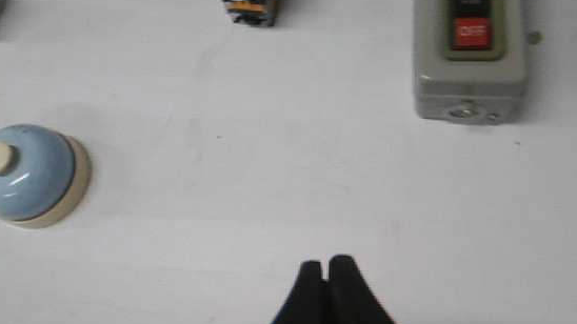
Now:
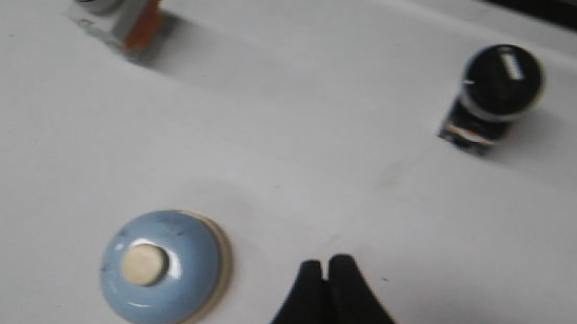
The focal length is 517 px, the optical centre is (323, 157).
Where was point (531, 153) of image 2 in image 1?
[308, 14]
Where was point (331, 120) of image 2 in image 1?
[148, 36]
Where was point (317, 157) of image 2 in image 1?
[143, 66]
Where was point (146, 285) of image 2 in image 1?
[3, 176]
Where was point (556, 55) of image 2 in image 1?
out of view
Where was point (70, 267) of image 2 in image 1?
out of view
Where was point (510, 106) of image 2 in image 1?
out of view
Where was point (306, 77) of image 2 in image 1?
[122, 12]
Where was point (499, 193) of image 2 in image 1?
[290, 48]
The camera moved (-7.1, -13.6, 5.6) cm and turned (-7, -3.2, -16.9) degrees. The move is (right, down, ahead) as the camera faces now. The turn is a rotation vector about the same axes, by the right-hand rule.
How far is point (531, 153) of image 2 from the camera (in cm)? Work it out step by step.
Match in image 1: (308, 14)
Lens distortion: small
Corrected for the turn = (308, 14) rotated by (7, 3.2, 16.9) degrees = (390, -50)
Disparity in y = -50 - 153 = -203 px
Pixels from centre = -50 - 157 = -207 px
Depth = (focal length × move down - pixels from centre × move ahead) / disparity = (517 × (-13.6) - (-207) × 5.6) / (-203) = (-7031.2 - (-1159.2)) / (-203) = -5872 / (-203) = 28.9 cm
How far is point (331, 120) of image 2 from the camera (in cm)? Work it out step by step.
Match in image 1: (148, 36)
Lens distortion: small
Corrected for the turn = (148, 36) rotated by (7, 3.2, 16.9) degrees = (226, -73)
Disparity in y = -73 - 120 = -193 px
Pixels from centre = -73 - 157 = -230 px
Depth = (focal length × move down - pixels from centre × move ahead) / disparity = (517 × (-13.6) - (-230) × 5.6) / (-193) = (-7031.2 - (-1288)) / (-193) = -5743.2 / (-193) = 29.8 cm
